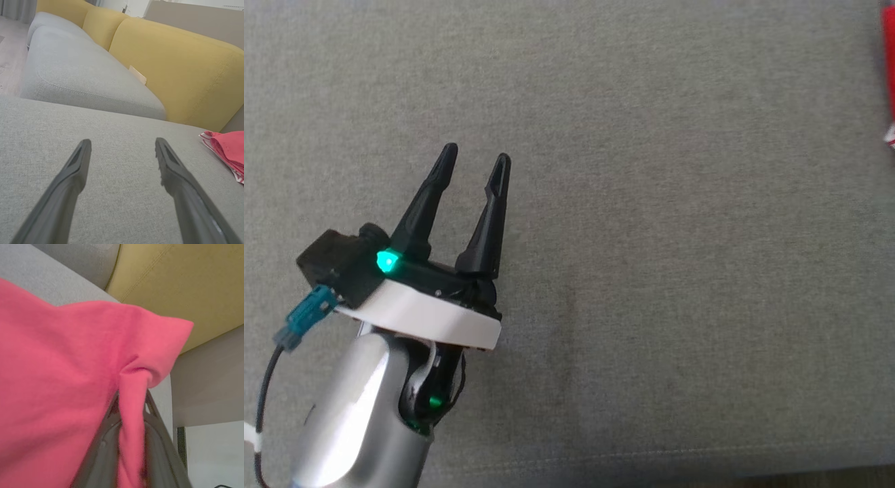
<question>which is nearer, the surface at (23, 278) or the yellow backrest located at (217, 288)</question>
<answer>The surface at (23, 278)</answer>
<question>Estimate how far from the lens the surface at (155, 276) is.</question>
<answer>About 35.2 cm</answer>
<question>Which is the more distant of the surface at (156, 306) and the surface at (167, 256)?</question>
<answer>The surface at (156, 306)</answer>
